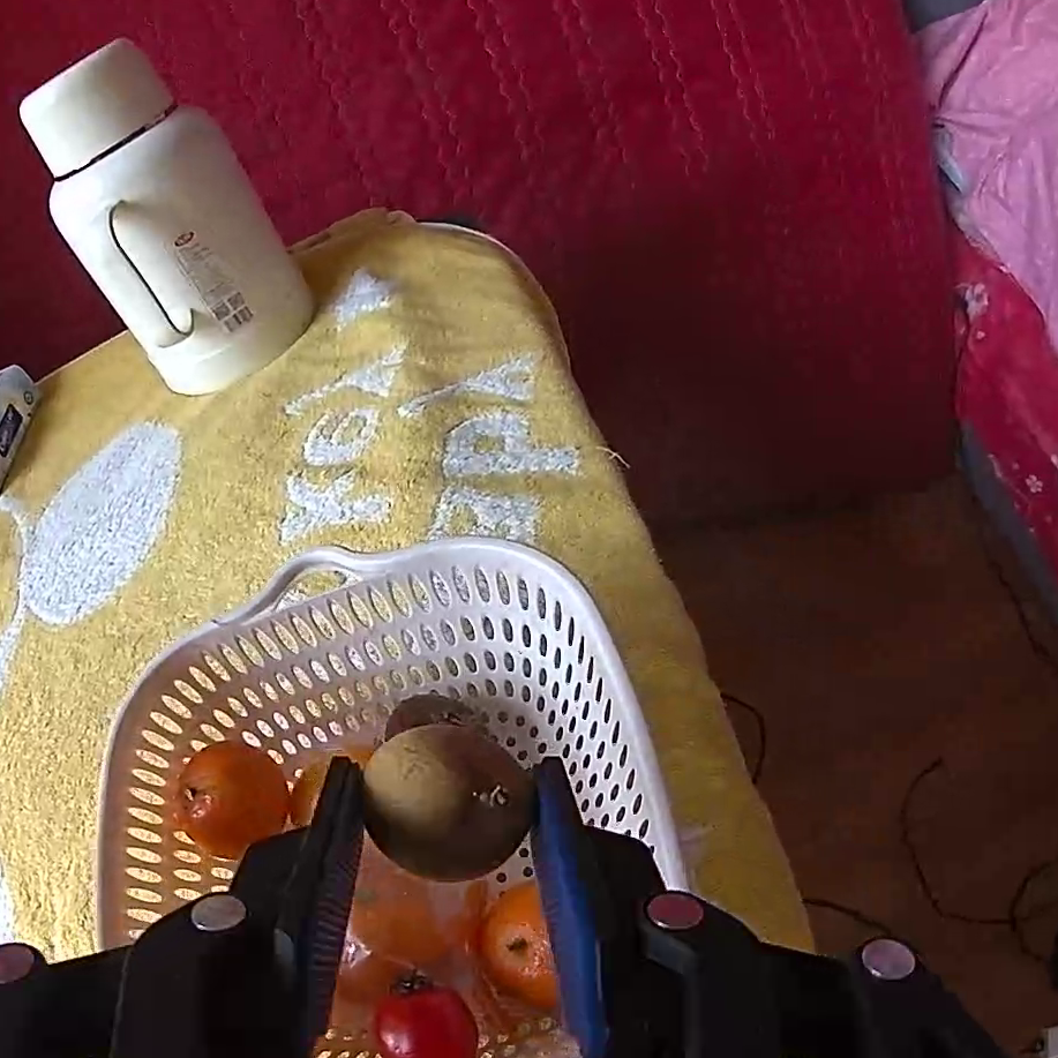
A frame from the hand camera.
Operator: Is the brownish-green round fruit more than 2 inches wide, edge to edge? (yes/no)
Robot: No
Operator: Tell me how far into the scene the white perforated basket sits, measured from the camera.
Robot: Roughly 9.5 inches
